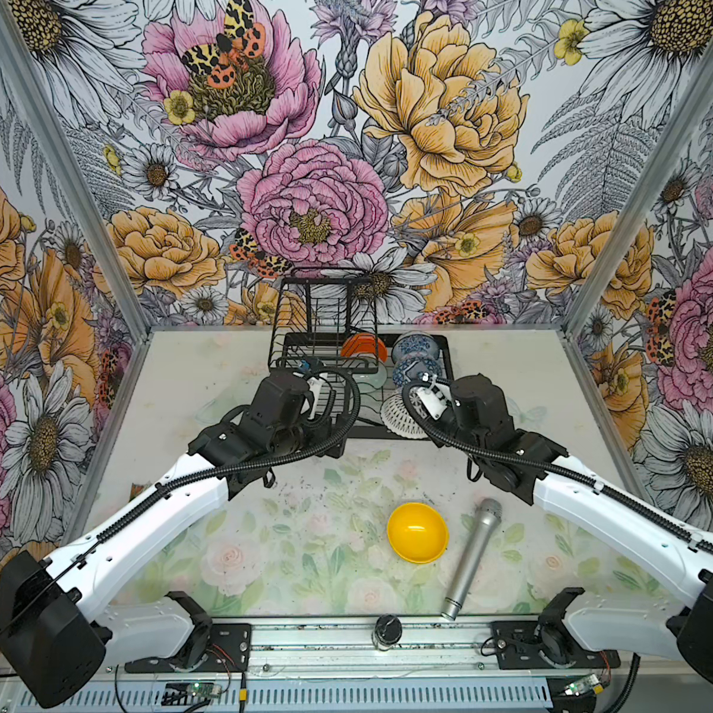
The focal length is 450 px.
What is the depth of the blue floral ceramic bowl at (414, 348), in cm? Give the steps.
Edge pixels: (391, 351), (436, 344)
True span ≈ 11.4 cm
Span in pixels = √((436 - 391)² + (351 - 344)²) = 46 px
Depth = focal length × true span / span in pixels = 450 × 11.4 / 46 = 111.5 cm
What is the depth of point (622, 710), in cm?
69.9
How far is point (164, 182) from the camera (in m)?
0.961
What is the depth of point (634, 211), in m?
0.985
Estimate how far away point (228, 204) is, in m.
0.999
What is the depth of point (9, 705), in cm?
71.1
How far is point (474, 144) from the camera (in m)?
0.907
